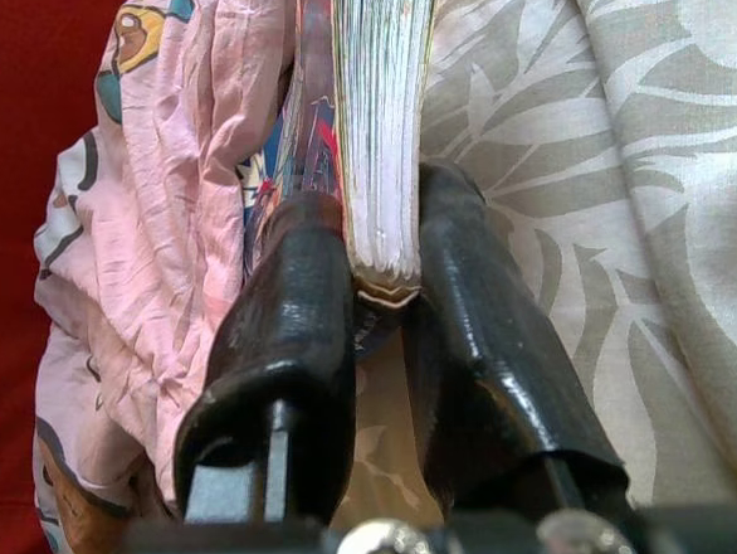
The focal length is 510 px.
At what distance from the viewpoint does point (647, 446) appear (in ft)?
0.32

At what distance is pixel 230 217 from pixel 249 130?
52 mm

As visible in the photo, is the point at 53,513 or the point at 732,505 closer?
the point at 732,505

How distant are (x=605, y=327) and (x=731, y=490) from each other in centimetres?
3.4

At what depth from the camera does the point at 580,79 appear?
0.396ft

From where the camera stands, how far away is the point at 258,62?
0.28m

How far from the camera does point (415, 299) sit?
6.8 centimetres

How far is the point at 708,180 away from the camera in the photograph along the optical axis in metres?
0.10

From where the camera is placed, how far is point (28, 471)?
0.50m

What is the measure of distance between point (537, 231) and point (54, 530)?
526mm

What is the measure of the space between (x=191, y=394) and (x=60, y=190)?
300 mm

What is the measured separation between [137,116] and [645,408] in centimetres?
34.0

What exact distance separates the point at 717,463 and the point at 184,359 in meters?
0.23

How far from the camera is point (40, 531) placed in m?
0.49

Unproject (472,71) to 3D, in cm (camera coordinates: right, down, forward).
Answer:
(3.0, -6.0, 14.6)

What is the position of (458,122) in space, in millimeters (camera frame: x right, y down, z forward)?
(26, -45, 145)

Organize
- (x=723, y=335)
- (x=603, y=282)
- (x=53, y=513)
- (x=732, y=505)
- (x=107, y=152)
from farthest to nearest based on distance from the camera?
(x=53, y=513) → (x=107, y=152) → (x=603, y=282) → (x=723, y=335) → (x=732, y=505)

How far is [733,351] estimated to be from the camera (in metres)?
0.09

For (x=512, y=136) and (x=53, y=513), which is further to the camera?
(x=53, y=513)

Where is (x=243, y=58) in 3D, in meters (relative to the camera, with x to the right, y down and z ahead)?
(-0.072, -0.124, 0.282)

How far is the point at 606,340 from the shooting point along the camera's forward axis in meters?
0.10

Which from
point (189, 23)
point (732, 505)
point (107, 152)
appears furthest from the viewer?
point (107, 152)

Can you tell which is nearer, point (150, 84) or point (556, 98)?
point (556, 98)
